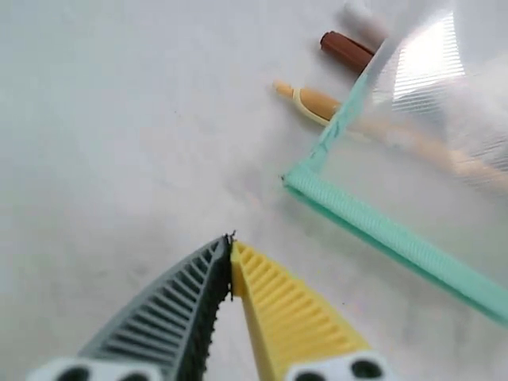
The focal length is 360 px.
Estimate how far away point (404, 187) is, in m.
0.181
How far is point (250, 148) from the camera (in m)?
0.194
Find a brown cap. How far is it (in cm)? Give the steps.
Location: (348, 50)
Edge pixels: (323, 35), (367, 64)
Size in pixels = sqrt((367 - 323)**2 + (64 - 35)**2) = 53 px
True size ~ 2.9 cm
Depth = focal length * true size / size in pixels = 360 * 2.9 / 53 = 19.7 cm
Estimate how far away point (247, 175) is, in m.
0.191
